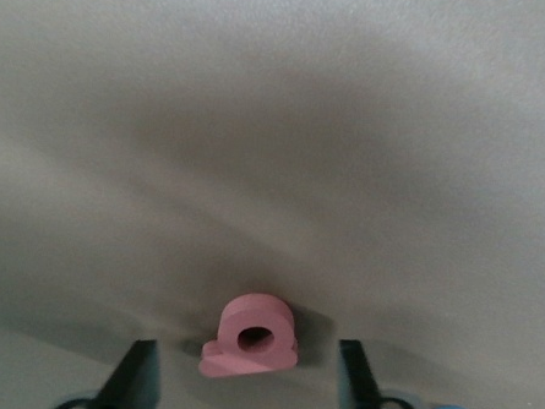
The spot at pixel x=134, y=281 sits 15.3 cm from the camera.
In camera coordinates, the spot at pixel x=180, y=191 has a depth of 14.2 cm.
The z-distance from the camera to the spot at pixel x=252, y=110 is 13.2 cm.
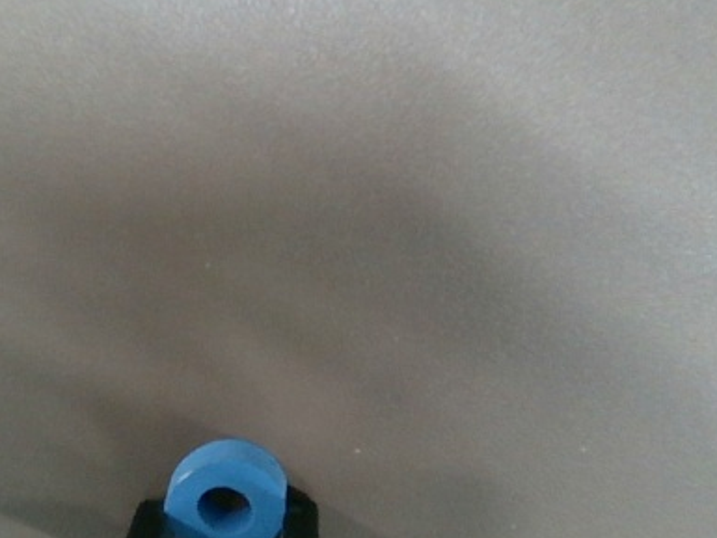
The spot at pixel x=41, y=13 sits 11.7 cm from the camera.
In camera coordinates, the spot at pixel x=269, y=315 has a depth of 14.0 cm.
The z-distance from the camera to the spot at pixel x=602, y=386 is 15.4 cm.
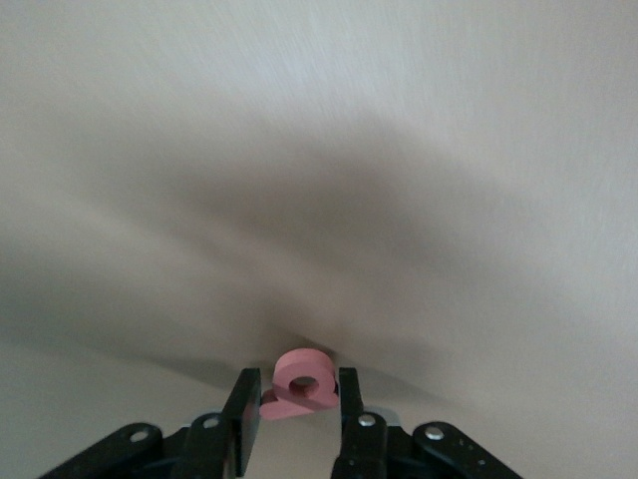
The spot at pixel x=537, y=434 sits 17.8 cm from the camera.
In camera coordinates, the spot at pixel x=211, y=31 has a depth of 12.5 cm.
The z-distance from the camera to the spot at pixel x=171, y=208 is 14.3 cm.
